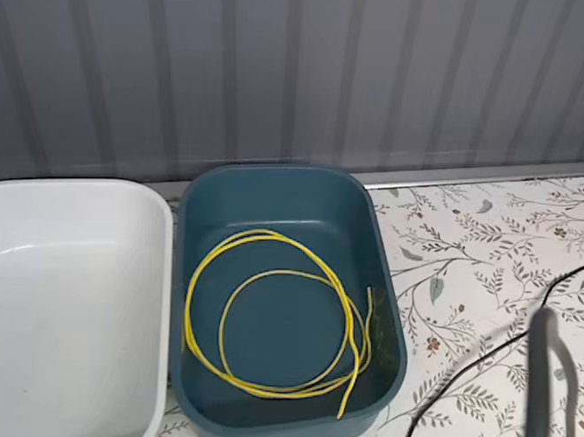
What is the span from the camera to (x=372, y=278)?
522 millimetres

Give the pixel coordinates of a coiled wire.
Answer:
[307,264]

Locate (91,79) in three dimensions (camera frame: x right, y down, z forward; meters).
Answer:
(-0.165, -0.115, 0.586)

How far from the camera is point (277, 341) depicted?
0.53 meters

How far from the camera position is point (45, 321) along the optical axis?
1.760 ft

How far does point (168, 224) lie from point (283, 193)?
0.12m

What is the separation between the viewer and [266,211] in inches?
23.50

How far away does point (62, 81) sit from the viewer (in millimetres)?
585

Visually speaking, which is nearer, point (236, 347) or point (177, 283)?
point (177, 283)

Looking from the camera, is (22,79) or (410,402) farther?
(22,79)

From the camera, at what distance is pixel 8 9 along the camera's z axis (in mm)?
534

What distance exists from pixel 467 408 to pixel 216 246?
26.7cm

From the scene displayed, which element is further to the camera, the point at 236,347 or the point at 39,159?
the point at 39,159

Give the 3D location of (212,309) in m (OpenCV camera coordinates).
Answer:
(-0.060, 0.073, 0.542)

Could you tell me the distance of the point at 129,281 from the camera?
1.851 ft

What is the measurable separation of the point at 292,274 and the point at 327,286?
0.03m

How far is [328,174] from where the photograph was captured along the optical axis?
22.53 inches

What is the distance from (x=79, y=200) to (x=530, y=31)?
17.91 inches
